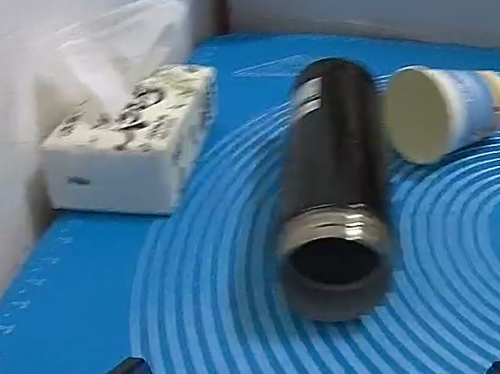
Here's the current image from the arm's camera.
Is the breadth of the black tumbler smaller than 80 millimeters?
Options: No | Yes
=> Yes
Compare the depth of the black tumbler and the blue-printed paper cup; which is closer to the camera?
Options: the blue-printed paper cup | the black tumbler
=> the black tumbler
